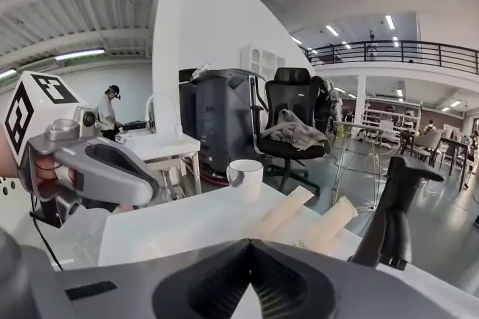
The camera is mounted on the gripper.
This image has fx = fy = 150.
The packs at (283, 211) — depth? 30.1 centimetres
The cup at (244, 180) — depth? 31.0 centimetres
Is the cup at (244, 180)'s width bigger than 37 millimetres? Yes
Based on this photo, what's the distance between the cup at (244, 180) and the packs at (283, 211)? 10.3 centimetres
